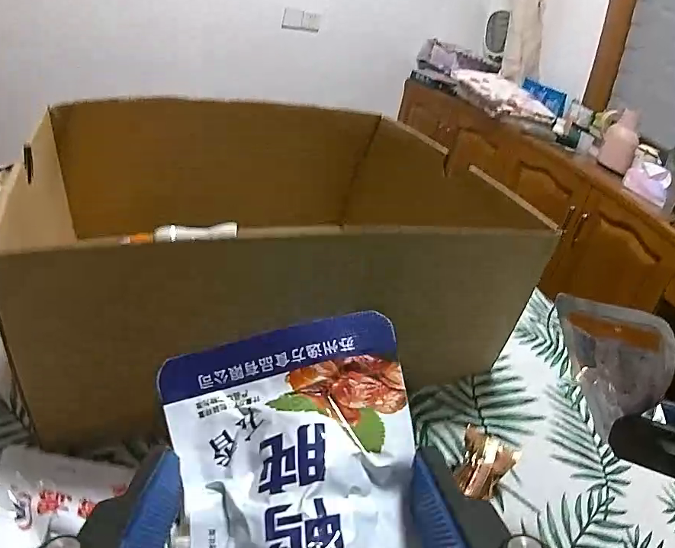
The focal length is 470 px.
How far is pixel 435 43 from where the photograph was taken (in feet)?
6.679

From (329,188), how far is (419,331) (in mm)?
233

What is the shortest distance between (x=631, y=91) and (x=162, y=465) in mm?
2134

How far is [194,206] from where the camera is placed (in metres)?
0.403

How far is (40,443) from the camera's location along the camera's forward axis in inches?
7.50

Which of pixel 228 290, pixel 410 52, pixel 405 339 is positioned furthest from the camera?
pixel 410 52

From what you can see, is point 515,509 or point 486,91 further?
point 486,91

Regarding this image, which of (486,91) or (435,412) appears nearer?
(435,412)

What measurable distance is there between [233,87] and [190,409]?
6.633 feet

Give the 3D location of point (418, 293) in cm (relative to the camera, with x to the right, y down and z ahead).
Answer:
(4.2, 1.0, 24.0)

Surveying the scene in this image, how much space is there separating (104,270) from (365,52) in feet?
7.186

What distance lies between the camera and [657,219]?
1141 millimetres

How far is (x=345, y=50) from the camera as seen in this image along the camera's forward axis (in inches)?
79.31

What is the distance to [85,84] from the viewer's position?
5.237 feet

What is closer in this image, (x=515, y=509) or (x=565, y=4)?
(x=515, y=509)

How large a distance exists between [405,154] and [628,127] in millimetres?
1491

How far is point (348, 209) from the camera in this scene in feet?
1.559

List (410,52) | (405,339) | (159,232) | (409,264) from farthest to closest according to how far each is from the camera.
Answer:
(410,52) > (159,232) > (405,339) > (409,264)

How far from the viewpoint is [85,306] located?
0.524 feet

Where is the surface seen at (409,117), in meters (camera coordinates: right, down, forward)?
(0.362, -0.782, 2.232)

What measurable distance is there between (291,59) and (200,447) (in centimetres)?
209.7

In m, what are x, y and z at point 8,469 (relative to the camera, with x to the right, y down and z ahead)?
(-0.154, 0.088, 0.166)

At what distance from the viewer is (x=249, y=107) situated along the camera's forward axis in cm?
38.0
